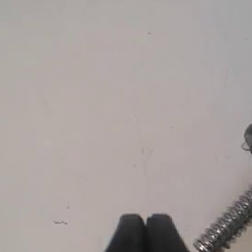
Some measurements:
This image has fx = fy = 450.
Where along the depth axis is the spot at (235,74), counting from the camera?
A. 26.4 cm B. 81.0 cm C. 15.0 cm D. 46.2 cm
D. 46.2 cm
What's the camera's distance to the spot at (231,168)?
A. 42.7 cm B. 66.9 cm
A. 42.7 cm
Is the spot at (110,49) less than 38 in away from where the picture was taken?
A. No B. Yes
B. Yes
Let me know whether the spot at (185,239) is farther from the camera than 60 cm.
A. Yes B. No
B. No
